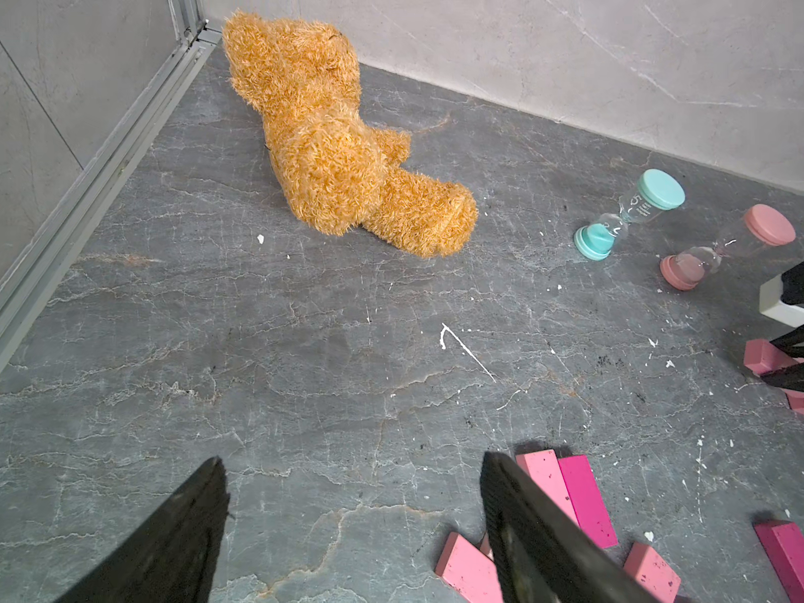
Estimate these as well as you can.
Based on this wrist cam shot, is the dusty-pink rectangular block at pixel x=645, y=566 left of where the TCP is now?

no

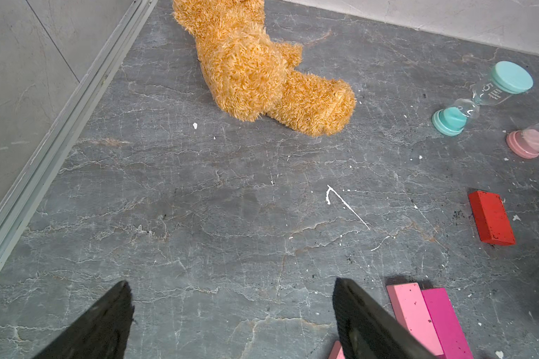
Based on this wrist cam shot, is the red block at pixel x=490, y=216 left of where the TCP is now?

no

